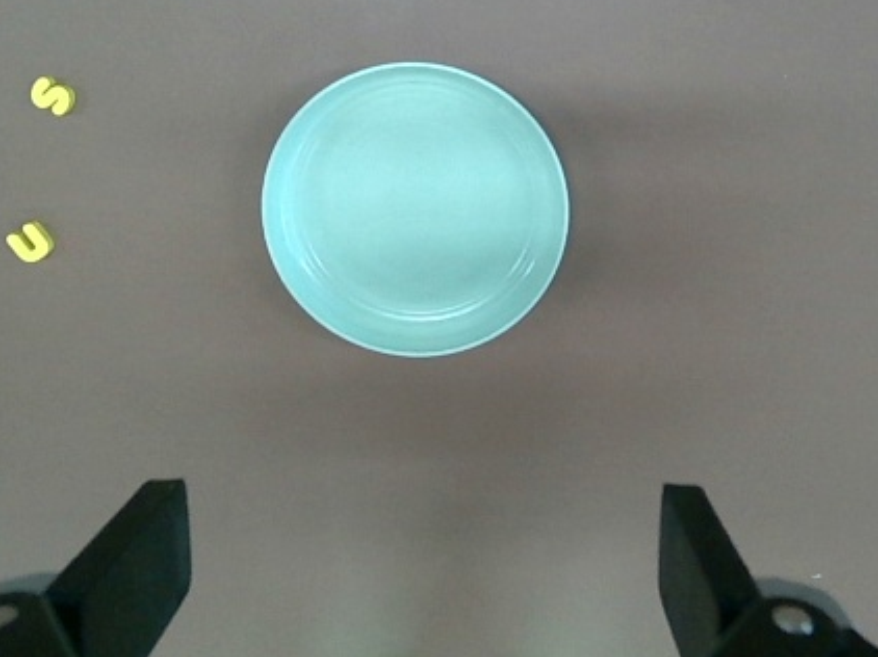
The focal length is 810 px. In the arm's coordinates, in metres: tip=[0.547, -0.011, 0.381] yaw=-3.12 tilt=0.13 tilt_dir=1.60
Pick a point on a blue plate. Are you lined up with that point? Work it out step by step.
Blue plate: at (412, 186)
Spot straight below the gripper: (462, 160)
Gap right in the picture ~ -0.033 m
Gap up in the picture ~ -0.017 m
Picture right, in the arm's axes = (cos(yaw), sin(yaw)) = (cos(-3.12), sin(-3.12)) = (-1.000, -0.022)
Picture up, in the arm's axes = (-sin(yaw), cos(yaw)) = (0.022, -1.000)
Move = gap right * picture right + gap up * picture up = -0.033 * (-1.000, -0.022) + (-0.017) * (0.022, -1.000) = (0.033, 0.018) m
Target = tip + move = (0.547, -0.011) + (0.033, 0.018) = (0.580, 0.007) m
Distance to move = sqrt(0.033**2 + 0.018**2) = 0.038 m
Lined up (within 0.02 m)? 0.038 >= 0.02, so no
